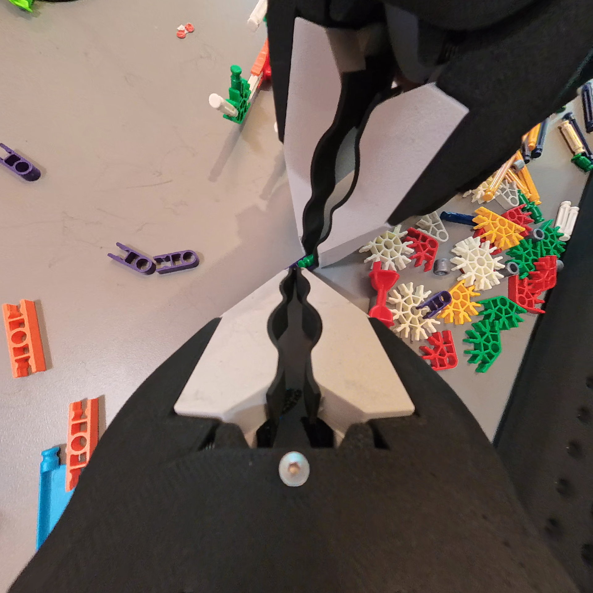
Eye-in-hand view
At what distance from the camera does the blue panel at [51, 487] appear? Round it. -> 12 centimeters.
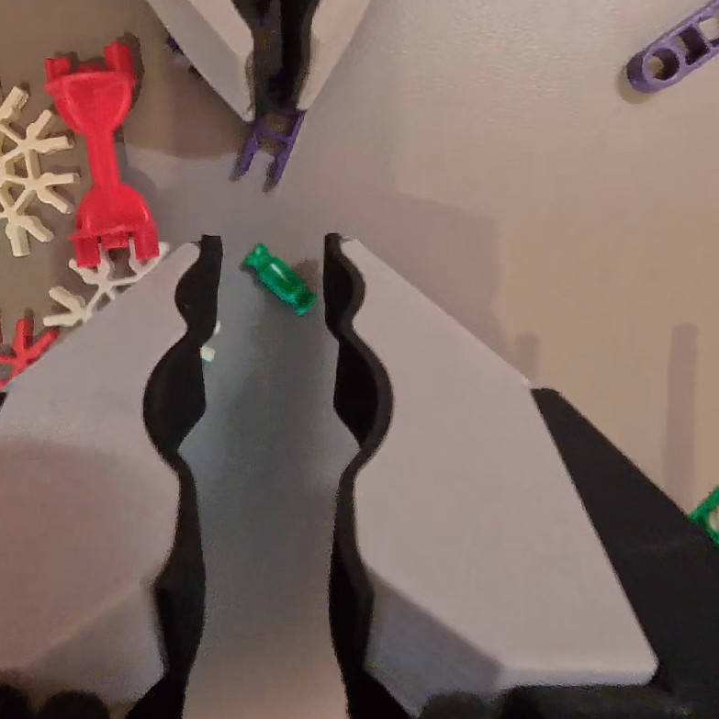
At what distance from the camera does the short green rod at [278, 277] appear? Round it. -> 16 centimeters.
